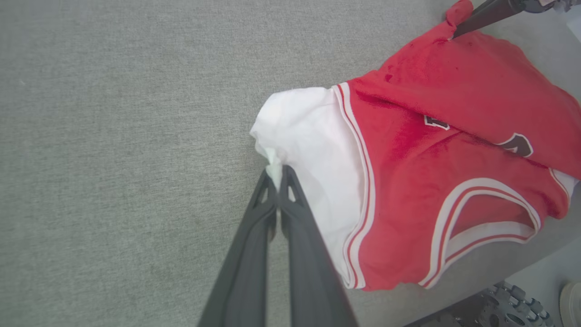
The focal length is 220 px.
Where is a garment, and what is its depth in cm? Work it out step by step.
Position in the image: (394, 141)
Edges: (385, 62), (477, 245)
Span in pixels = sqrt((477 - 385)**2 + (245 - 62)**2) = 205 px
Physical span ~ 20.0 cm
Depth = focal length * physical span / span in pixels = 220 * 20.0 / 205 = 21.5 cm
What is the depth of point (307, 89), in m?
0.190
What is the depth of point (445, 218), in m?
0.194
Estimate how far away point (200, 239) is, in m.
0.158
